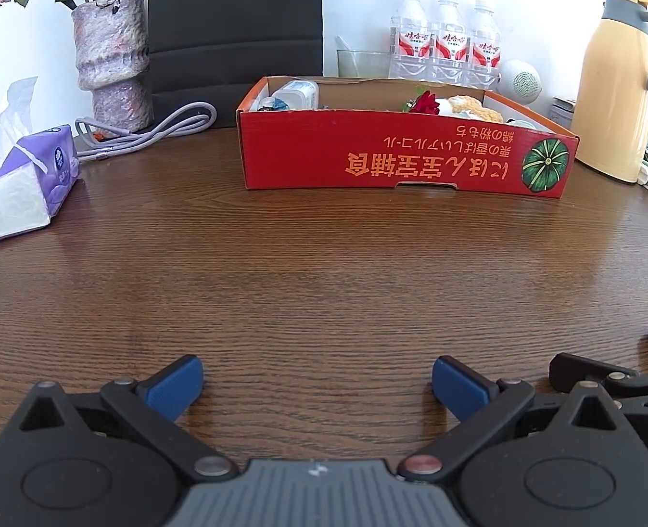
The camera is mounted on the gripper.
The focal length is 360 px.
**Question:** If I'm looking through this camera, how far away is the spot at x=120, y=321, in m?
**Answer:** 0.178

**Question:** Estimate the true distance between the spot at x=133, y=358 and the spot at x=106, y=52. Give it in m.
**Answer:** 0.491

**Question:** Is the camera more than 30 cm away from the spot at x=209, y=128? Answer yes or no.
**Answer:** Yes

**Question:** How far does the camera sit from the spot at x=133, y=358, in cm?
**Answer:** 15.9

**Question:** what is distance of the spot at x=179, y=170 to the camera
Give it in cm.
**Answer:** 34.9

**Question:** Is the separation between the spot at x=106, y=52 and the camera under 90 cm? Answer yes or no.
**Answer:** Yes

